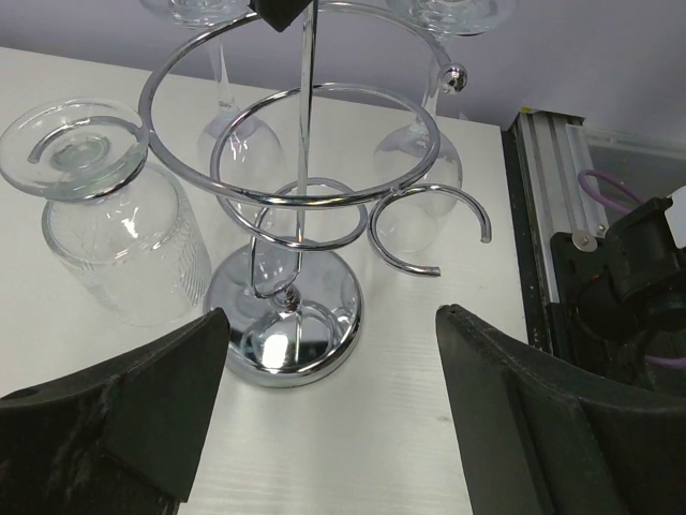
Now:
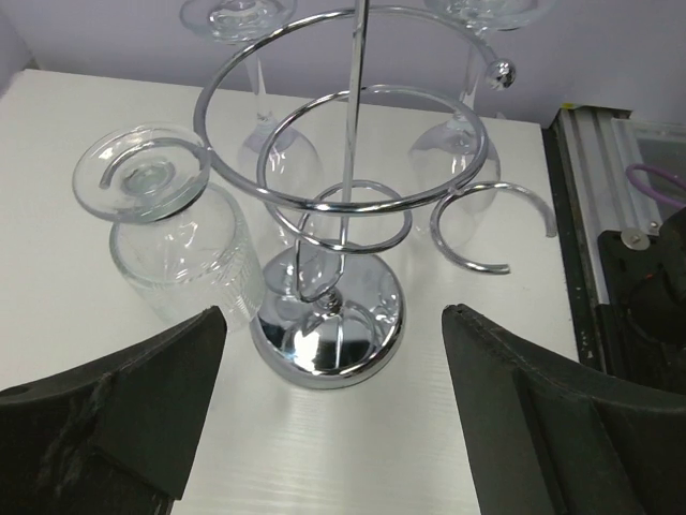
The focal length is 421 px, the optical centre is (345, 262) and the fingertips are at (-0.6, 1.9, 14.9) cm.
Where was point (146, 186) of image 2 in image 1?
[79, 161]
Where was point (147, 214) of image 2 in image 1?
[80, 188]
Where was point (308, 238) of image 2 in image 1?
[263, 235]
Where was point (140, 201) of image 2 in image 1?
[73, 175]
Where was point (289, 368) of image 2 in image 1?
[244, 366]
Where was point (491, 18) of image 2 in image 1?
[452, 23]
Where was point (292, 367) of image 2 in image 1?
[246, 365]
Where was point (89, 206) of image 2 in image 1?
[15, 180]
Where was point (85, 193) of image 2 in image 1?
[11, 166]
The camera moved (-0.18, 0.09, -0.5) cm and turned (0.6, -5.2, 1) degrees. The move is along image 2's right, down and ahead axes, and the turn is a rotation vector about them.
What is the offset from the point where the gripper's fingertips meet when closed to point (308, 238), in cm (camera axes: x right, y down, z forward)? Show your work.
Same point in image 1: (263, 235)
Lens distortion: small
Corrected for the turn = (263, 235) rotated by (-0.6, 5.2, -1) degrees = (302, 241)
Parallax in x = 302 - 308 = -6 px, too small to triangulate
Depth by eye ≈ 24.2 cm
Right of the camera = (x - centre x) · depth / focal length = (308 - 345) · 24.2 / 421 = -2.1 cm
Down from the camera = (y - centre y) · depth / focal length = (238 - 262) · 24.2 / 421 = -1.4 cm
Offset = (right, down, depth) - fingertips = (-2.1, -1.4, 24.2) - (-0.6, 1.9, 14.9) = (-1.5, -3.3, 9.3) cm
Between the fingers? no
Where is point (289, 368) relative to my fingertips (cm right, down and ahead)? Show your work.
Same point in image 1: (244, 366)
Lens distortion: small
Corrected for the turn = (244, 366) rotated by (-0.6, 5.2, -1) degrees = (285, 370)
Parallax in x = 285 - 289 = -4 px, too small to triangulate
Depth by eye ≈ 36.2 cm
Right of the camera = (x - centre x) · depth / focal length = (289 - 345) · 36.2 / 421 = -4.8 cm
Down from the camera = (y - centre y) · depth / focal length = (368 - 262) · 36.2 / 421 = 9.1 cm
Offset = (right, down, depth) - fingertips = (-4.8, 9.1, 36.2) - (-0.6, 1.9, 14.9) = (-4.2, 7.2, 21.3) cm
Between the fingers? no
